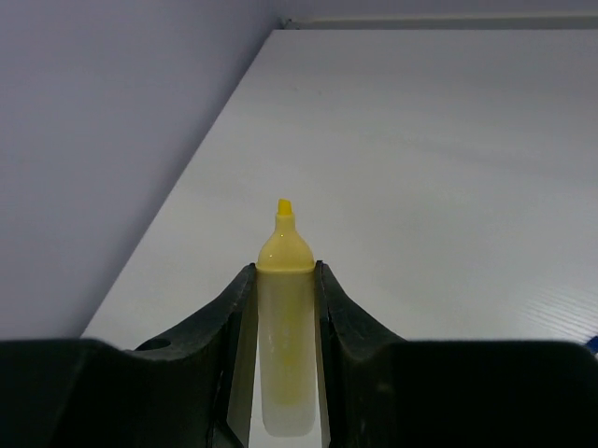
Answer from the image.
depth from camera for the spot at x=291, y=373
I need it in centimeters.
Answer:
14.5 cm or so.
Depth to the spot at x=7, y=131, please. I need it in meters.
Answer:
I'd estimate 0.443 m.
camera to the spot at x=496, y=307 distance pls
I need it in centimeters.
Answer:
Roughly 34.8 cm.
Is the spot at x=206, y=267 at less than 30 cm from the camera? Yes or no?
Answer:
No.
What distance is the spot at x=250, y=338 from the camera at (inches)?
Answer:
4.4 in.
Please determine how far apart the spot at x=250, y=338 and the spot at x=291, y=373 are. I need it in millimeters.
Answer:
~41 mm
